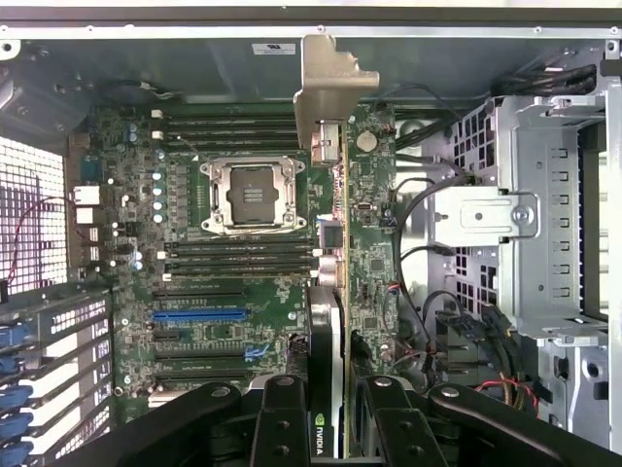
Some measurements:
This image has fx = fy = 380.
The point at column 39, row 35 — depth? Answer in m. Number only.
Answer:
0.225
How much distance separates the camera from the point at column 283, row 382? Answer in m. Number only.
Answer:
0.107
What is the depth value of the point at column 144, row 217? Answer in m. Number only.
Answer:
0.375
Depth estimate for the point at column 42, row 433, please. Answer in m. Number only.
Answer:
0.270
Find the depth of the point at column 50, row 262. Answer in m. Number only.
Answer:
0.313
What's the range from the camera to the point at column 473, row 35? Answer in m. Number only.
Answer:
0.239
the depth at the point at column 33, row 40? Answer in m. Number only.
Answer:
0.227
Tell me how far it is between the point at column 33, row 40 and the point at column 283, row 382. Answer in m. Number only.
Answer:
0.254
